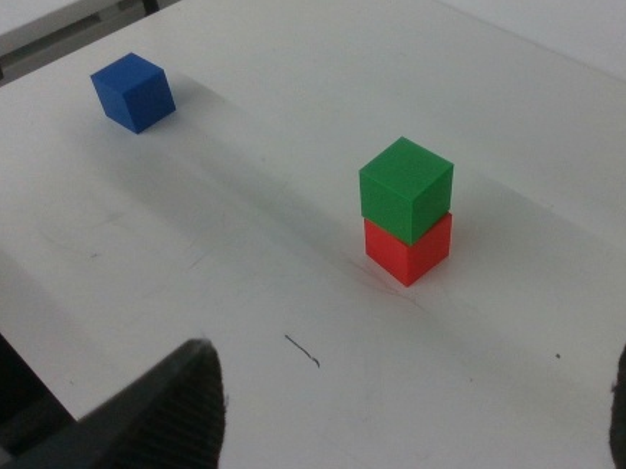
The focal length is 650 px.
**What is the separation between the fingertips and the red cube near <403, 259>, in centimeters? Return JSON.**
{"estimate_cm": 38.9}

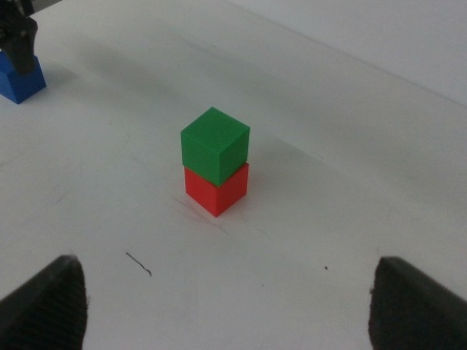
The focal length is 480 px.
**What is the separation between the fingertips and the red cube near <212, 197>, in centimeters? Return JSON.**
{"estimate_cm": 38.7}

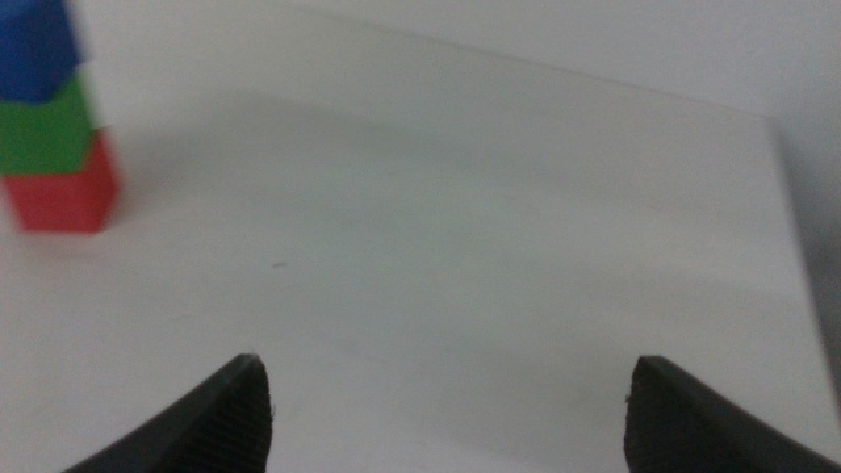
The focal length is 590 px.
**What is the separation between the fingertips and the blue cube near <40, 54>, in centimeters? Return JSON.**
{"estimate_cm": 31.8}

